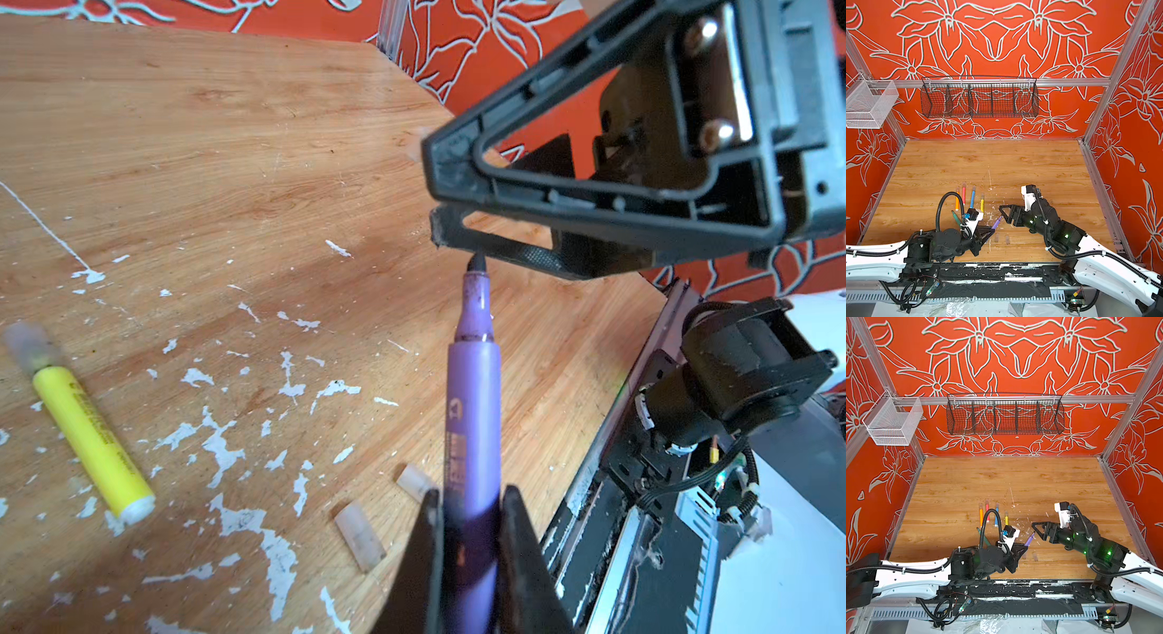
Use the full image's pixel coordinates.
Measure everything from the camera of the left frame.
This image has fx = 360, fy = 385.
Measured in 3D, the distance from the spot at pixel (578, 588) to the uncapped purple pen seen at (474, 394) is 10.0 in.
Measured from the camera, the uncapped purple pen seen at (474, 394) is 3.3 in away.
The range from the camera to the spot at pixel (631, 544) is 10.8 in.
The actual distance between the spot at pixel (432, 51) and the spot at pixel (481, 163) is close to 30.5 in.
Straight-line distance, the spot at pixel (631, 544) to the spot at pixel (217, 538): 11.5 in.
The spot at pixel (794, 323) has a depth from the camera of 9.5 in.
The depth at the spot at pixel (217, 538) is 8.5 in.
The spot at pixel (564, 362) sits 14.4 in from the camera.
